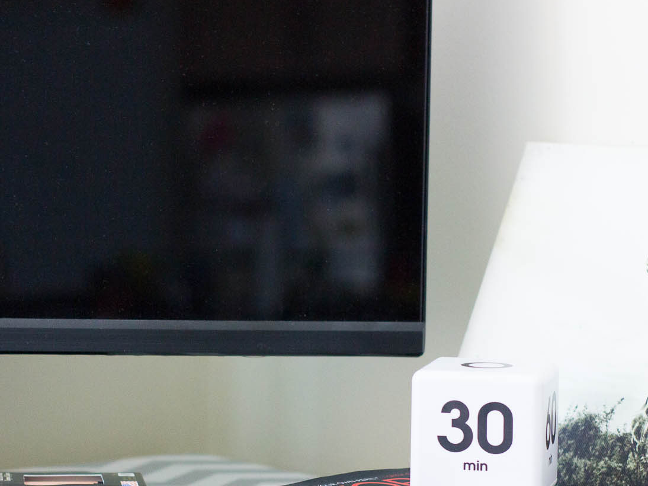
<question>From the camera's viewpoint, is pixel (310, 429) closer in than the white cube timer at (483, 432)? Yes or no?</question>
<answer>No</answer>
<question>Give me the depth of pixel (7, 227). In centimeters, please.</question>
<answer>Around 93.0 centimeters.</answer>
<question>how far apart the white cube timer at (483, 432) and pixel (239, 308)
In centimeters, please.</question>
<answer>About 20.1 centimeters, straight-line.</answer>
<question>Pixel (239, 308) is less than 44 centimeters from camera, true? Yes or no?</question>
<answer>No</answer>
